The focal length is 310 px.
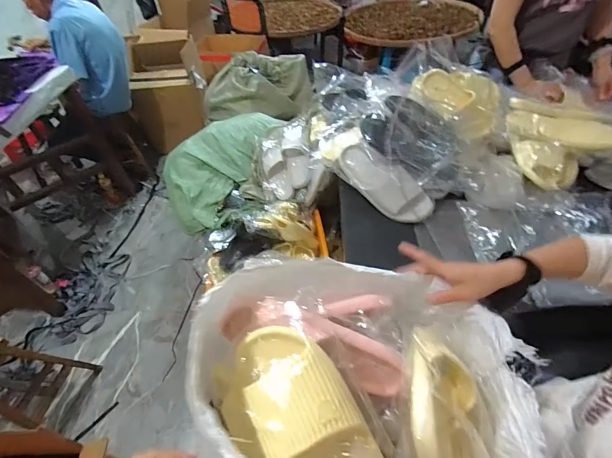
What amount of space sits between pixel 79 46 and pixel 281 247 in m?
1.36

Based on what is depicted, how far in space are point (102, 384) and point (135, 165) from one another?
49.94 inches

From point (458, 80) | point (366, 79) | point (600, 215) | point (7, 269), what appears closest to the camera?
point (600, 215)

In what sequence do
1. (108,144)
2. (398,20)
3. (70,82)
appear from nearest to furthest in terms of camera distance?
(70,82) → (108,144) → (398,20)

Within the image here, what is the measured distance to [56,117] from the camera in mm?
1735

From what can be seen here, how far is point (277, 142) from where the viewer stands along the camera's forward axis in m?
1.35

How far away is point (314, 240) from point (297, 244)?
94mm

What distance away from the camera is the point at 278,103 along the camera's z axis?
1.69 meters

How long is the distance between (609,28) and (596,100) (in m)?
0.23

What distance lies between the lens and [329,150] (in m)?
0.93

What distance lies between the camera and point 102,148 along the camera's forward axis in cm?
184.0

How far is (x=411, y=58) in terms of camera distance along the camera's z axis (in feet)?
3.04

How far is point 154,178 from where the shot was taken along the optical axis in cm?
199.9

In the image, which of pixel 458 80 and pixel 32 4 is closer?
pixel 458 80

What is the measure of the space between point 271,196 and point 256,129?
36.6 cm

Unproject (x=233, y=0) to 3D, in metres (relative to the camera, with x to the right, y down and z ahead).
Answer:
(-0.526, -1.645, 2.220)

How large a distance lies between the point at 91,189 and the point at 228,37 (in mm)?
1454

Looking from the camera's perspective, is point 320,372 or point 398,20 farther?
point 398,20

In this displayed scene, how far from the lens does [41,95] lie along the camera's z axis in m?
1.29

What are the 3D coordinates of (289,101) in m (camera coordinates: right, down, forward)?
(-0.093, -0.701, 1.710)

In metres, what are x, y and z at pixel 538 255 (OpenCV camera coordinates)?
(0.413, 0.047, 0.580)

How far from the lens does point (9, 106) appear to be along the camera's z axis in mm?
1131

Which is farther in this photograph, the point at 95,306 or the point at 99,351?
the point at 95,306
